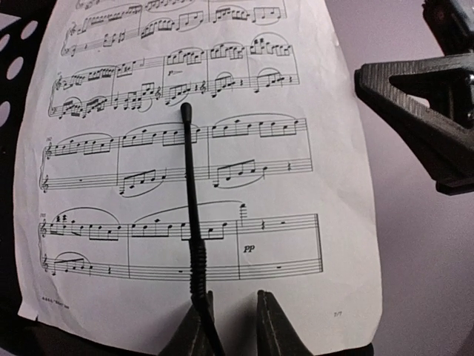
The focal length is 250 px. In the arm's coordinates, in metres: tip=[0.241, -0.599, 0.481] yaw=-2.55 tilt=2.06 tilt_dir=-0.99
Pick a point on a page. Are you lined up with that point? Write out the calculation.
Page: at (285, 196)
Where the gripper would land, going straight down: (237, 352)
Offset right in the image ≈ 0.025 m
Offset up in the image ≈ 0.023 m
Image right, in the arm's axes = (cos(yaw), sin(yaw)) = (cos(-2.55), sin(-2.55)) = (-0.830, -0.558)
Image up, in the arm's axes = (-sin(yaw), cos(yaw)) = (0.558, -0.830)
Move = offset right * image right + offset up * image up = 0.025 * (-0.830, -0.558) + 0.023 * (0.558, -0.830) = (-0.008, -0.033) m
Goal = tip + move = (0.241, -0.599) + (-0.008, -0.033) = (0.233, -0.632) m
Distance to move = sqrt((-0.008)^2 + (-0.033)^2) = 0.034 m
Lined up (within 0.02 m)? 0.034 >= 0.02, so no
